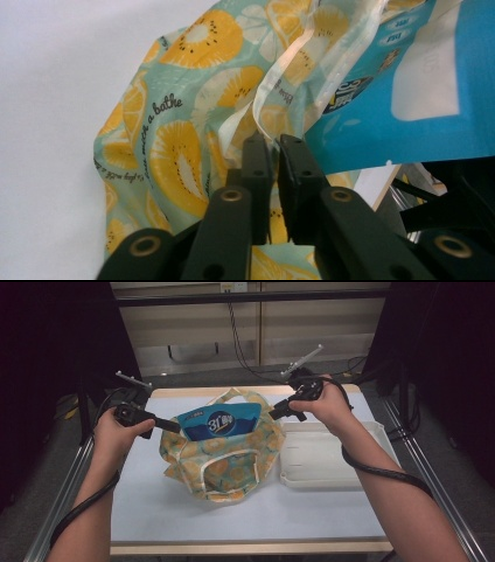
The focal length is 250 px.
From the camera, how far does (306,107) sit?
0.465 feet

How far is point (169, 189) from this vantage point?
14.5 centimetres

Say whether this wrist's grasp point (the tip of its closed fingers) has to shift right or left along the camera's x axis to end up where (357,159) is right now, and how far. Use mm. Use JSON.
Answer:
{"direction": "right", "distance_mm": 30}

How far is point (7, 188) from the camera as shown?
0.198 meters

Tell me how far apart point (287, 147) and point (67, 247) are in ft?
0.694

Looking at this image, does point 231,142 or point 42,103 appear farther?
point 42,103

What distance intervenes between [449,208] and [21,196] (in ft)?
2.368

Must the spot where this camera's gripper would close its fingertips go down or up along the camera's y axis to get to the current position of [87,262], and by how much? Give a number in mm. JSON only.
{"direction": "down", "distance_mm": 93}

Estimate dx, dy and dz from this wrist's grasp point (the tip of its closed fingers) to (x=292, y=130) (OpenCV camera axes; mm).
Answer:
(15, -13, 27)

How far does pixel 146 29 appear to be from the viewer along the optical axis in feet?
0.983

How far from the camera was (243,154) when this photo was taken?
94 millimetres

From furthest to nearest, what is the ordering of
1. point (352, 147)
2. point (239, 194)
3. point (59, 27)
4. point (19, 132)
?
1. point (59, 27)
2. point (19, 132)
3. point (352, 147)
4. point (239, 194)

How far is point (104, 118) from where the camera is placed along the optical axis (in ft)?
0.806

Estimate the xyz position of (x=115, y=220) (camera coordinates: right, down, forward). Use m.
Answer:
(-0.107, 0.066, 0.204)

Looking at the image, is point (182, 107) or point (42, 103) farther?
point (42, 103)

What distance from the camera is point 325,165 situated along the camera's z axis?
10.5 cm

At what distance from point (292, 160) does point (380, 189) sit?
1.323ft

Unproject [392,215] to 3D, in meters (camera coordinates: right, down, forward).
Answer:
(0.315, 0.163, 0.546)

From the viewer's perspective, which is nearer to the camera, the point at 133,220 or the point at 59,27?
the point at 133,220

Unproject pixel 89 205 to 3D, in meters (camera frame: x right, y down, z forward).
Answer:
(-0.138, 0.057, 0.219)

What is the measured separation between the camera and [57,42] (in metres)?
0.248

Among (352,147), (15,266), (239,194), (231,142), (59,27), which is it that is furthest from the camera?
(59,27)

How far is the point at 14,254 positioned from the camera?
0.620 ft

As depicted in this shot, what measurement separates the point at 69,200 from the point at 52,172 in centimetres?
2.8

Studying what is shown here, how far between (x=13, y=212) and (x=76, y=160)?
0.184ft

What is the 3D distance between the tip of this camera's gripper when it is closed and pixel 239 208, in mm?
50

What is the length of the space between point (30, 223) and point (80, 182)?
4.4 cm
